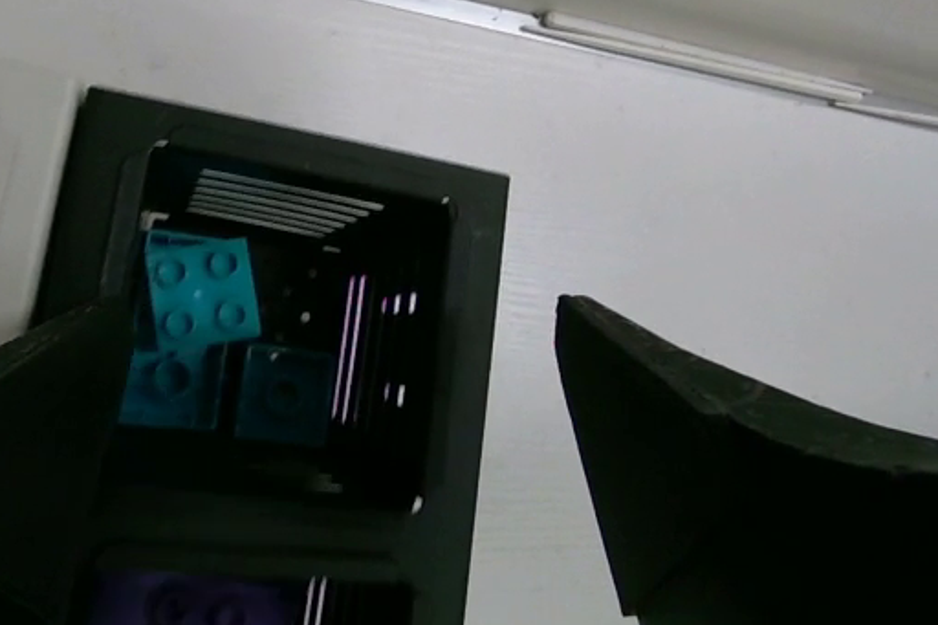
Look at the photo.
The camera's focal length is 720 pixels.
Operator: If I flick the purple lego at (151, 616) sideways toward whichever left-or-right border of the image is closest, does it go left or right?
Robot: left
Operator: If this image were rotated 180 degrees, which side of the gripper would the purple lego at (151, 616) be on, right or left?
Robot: right
